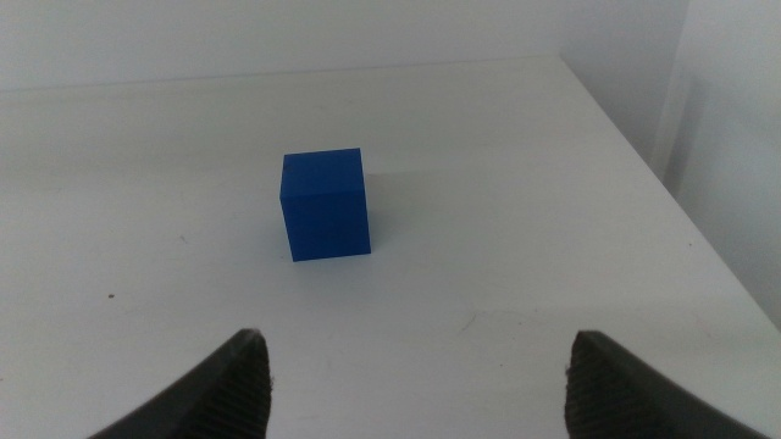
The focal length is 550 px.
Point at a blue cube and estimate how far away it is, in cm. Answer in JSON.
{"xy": [325, 204], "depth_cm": 32.9}
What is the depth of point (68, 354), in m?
0.301
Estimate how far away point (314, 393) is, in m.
0.273
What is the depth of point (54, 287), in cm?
34.6
